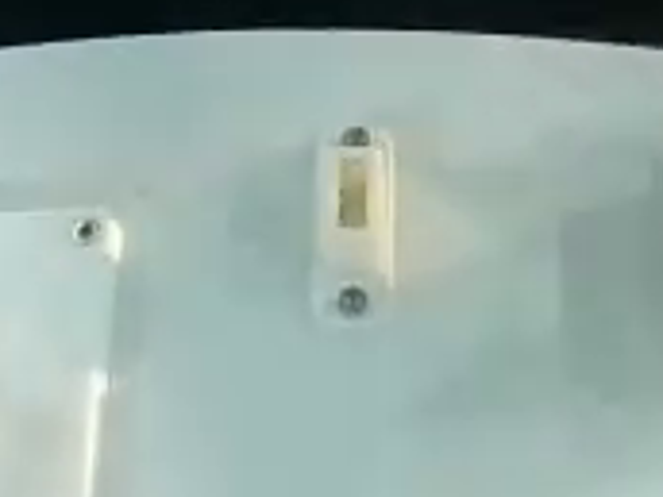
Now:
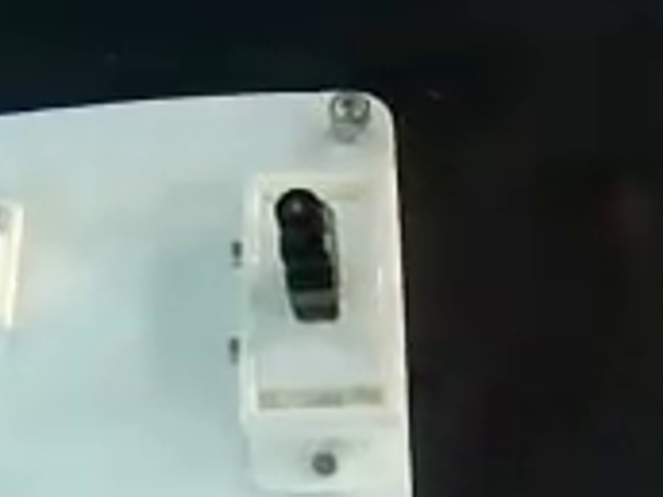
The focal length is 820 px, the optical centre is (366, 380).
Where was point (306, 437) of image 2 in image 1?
out of view
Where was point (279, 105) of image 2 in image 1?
out of view
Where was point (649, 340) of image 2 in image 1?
out of view
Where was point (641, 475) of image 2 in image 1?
out of view
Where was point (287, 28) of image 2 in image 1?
out of view
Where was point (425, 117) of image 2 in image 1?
out of view
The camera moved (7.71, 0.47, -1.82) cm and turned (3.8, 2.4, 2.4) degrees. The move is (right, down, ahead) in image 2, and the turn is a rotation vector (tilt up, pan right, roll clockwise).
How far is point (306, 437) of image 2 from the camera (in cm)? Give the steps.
Match in image 1: out of view, so can't triangulate
Estimated depth ≈ 15.2 cm
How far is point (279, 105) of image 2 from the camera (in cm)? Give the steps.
Match in image 1: out of view, so can't triangulate
Estimated depth ≈ 18.5 cm
